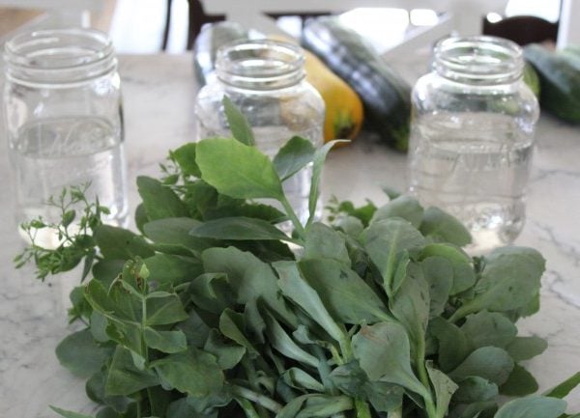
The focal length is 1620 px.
Operator: Which one is less deep in the scene, the green leaf at (x=239, y=230) or the green zucchini at (x=363, y=76)?
Robot: the green leaf
Operator: I need to know which is larger in reality, the glass mason jar at (x=63, y=124) or the jar rim at (x=59, y=55).
Robot: the glass mason jar
Operator: Compute the real length of the green leaf at (x=239, y=230).
Robot: approx. 0.06 m
Operator: need distance the jar neck at (x=260, y=65) to the glass mason jar at (x=63, y=124)
Robot: approx. 0.17 m
Operator: What's the overall length of the jar neck at (x=260, y=65)?
Robot: approx. 0.07 m
Operator: To pick up the glass mason jar at (x=63, y=124), how wide is it across?
Robot: approx. 0.09 m
